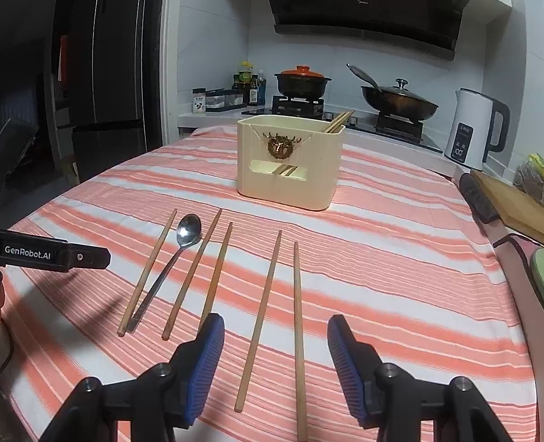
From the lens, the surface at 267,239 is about 0.34 m away.
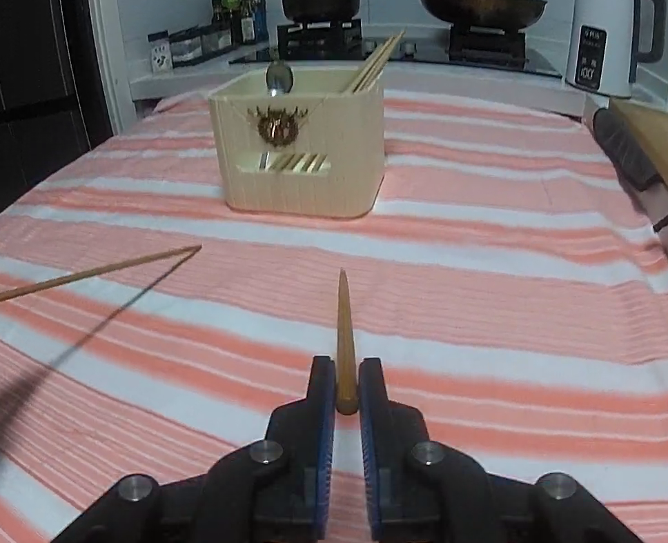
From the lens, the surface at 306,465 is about 0.08 m away.
